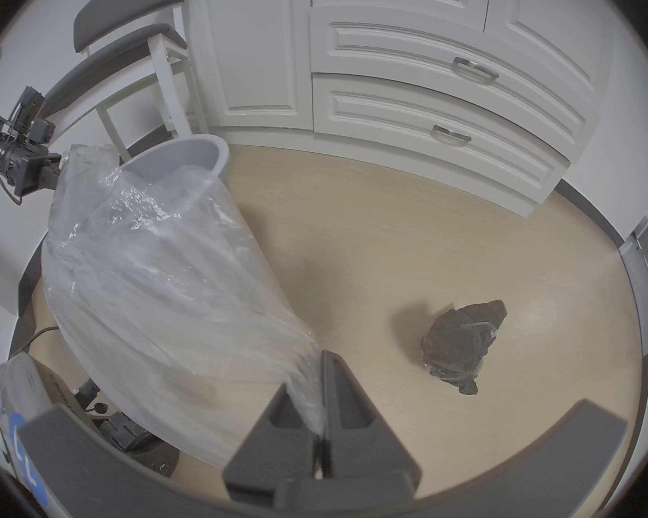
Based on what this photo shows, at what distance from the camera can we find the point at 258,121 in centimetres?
55.1

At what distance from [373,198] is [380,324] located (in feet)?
1.053

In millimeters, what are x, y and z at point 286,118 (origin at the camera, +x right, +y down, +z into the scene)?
(-119, -452, 522)

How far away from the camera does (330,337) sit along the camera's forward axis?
290 millimetres

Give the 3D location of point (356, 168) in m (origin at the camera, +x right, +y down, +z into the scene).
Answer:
(0.104, -0.280, 0.556)

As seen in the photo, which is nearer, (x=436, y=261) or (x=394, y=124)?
(x=436, y=261)

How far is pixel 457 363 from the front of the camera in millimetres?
157

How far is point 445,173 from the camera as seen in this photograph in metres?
0.501

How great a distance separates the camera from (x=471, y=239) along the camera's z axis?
411 mm

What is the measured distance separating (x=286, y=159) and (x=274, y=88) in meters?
0.231

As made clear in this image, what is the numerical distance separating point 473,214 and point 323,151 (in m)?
0.513

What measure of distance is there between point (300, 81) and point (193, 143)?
0.424 metres

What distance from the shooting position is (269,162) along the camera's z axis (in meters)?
0.576

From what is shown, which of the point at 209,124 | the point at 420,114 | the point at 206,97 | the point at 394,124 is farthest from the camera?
the point at 209,124

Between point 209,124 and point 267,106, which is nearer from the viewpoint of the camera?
point 267,106

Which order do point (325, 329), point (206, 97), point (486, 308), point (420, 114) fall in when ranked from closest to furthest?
1. point (486, 308)
2. point (325, 329)
3. point (420, 114)
4. point (206, 97)

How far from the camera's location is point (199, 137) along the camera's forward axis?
186 mm

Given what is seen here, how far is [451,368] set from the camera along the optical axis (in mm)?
164

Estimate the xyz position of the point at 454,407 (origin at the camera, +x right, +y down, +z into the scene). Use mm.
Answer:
(211, 238, 221)

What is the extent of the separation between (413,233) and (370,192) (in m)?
0.166

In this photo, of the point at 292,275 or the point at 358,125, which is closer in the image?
the point at 292,275

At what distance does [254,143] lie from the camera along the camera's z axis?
64.6 centimetres

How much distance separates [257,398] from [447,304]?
36.3cm
